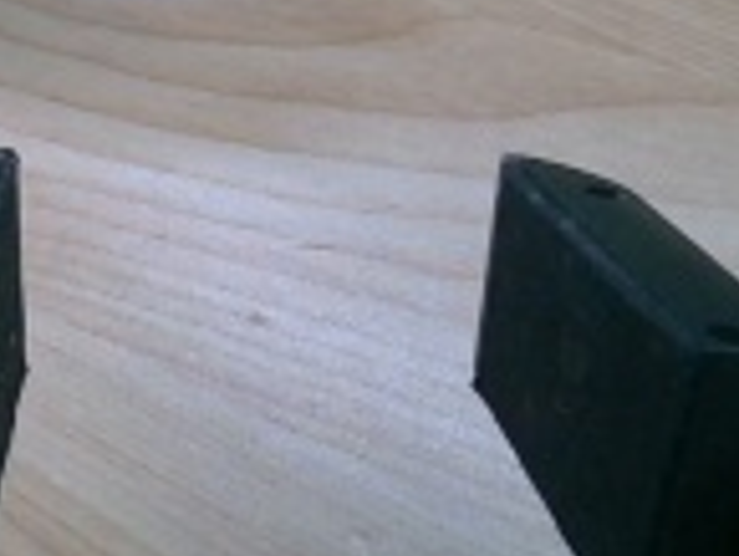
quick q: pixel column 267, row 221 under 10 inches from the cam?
Yes.
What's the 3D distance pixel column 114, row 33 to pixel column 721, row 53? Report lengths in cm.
Approximately 10.7 centimetres.
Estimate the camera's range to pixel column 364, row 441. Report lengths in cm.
Approximately 16.2 centimetres.
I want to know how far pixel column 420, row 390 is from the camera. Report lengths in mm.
Approximately 166 millimetres.
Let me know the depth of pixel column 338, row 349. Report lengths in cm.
Approximately 17.0 centimetres.
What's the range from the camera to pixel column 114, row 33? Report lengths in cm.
Approximately 20.7 centimetres.
